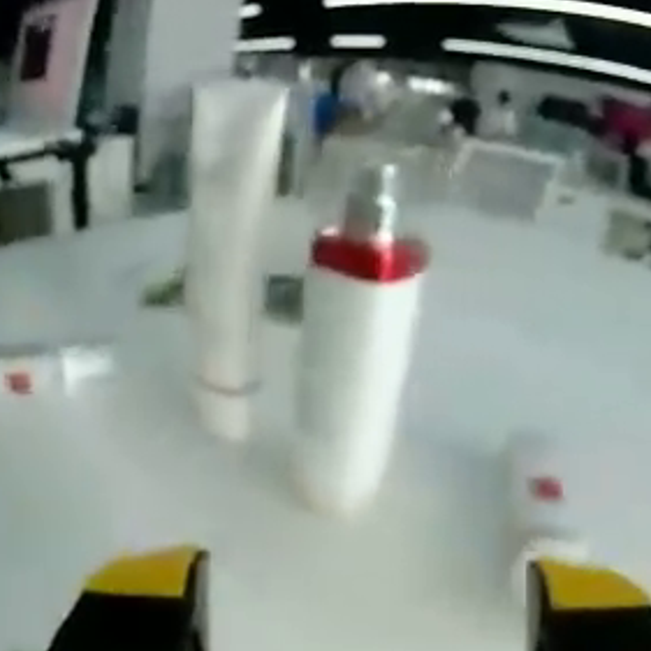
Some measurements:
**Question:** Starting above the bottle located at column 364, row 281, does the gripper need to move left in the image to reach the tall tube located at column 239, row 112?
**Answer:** yes

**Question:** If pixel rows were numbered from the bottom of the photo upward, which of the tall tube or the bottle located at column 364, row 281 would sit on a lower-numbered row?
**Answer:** the bottle

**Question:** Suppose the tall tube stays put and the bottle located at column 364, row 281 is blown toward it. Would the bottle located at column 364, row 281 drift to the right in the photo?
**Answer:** no

